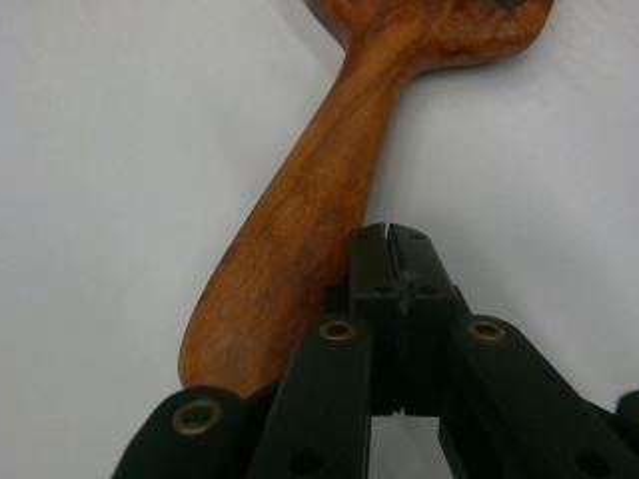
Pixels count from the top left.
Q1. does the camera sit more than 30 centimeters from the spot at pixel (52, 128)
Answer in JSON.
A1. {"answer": false}

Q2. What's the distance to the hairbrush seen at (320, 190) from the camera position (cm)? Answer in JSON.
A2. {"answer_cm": 9.0}

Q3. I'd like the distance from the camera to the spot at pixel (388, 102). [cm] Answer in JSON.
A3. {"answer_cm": 9.9}

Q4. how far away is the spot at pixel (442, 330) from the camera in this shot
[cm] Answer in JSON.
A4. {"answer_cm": 7.2}

